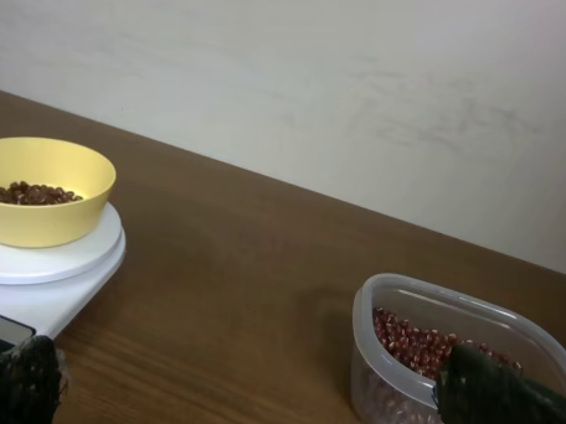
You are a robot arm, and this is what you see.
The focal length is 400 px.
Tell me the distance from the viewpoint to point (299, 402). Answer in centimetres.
About 29.5 cm.
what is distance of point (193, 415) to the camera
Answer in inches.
Roughly 10.3 in from the viewpoint.
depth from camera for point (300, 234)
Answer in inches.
Approximately 20.1 in.
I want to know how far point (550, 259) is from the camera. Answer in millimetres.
Estimated at 622 mm.
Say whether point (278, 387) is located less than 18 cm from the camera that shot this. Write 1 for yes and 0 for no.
0
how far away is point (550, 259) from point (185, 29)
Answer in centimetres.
63.3 cm
